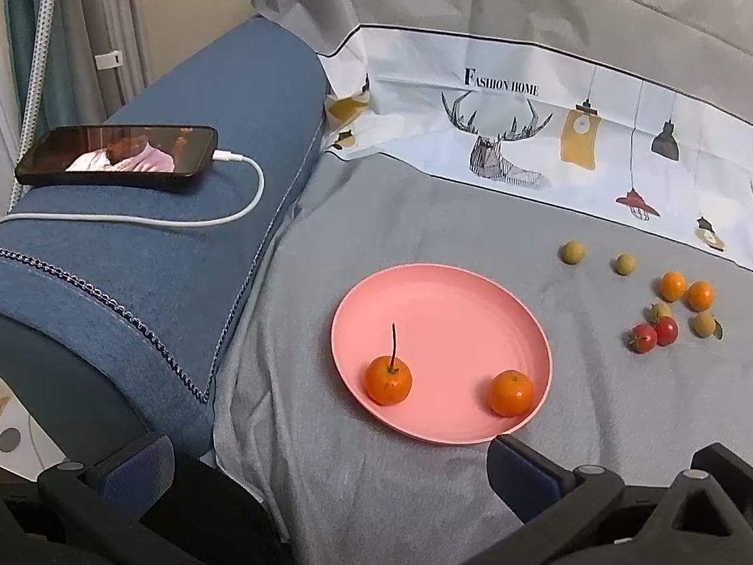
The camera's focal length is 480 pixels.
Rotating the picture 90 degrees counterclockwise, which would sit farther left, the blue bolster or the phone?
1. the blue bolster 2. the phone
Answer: 2
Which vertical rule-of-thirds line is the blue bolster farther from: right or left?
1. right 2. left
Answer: 1
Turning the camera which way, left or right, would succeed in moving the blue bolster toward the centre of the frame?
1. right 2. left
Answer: 2
